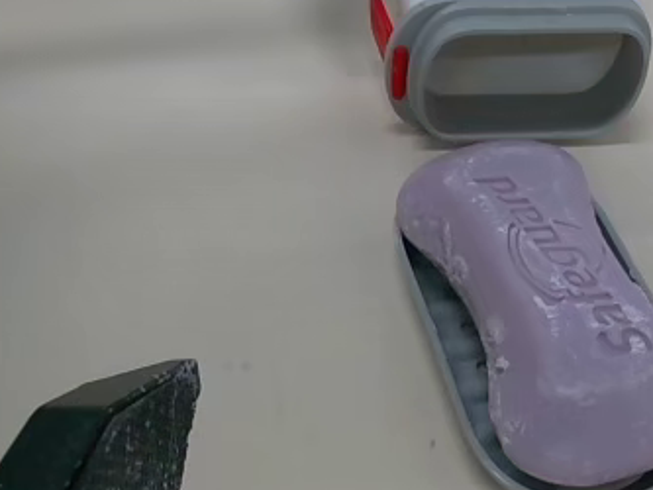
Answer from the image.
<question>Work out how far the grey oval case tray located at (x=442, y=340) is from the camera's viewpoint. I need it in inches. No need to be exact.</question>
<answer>7 in.</answer>
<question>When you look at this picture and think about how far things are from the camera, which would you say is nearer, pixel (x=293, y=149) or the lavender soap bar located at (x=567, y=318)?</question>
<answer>That would be the lavender soap bar located at (x=567, y=318).</answer>
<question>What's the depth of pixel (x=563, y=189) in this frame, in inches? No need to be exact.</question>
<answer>I'd estimate 7 in.</answer>
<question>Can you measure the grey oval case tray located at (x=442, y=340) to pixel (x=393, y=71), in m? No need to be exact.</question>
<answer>~0.09 m</answer>
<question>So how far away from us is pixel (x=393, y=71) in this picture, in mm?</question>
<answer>It's about 226 mm away.</answer>
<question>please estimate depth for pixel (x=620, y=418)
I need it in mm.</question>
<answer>The camera is 145 mm from pixel (x=620, y=418).</answer>
